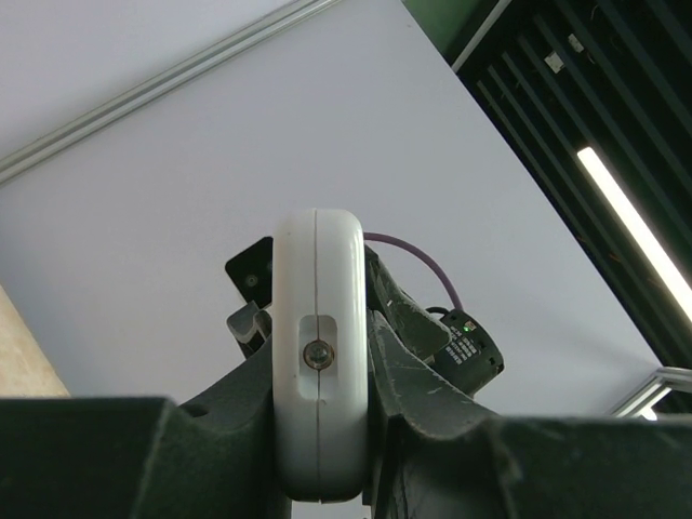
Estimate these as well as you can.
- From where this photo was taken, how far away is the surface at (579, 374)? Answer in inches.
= 36.5
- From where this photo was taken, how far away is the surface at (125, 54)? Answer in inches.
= 30.3
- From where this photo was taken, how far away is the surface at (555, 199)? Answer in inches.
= 105.8
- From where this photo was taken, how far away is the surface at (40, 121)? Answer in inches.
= 30.8
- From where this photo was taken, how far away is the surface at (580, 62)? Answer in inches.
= 82.8
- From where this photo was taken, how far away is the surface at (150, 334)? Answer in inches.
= 32.4
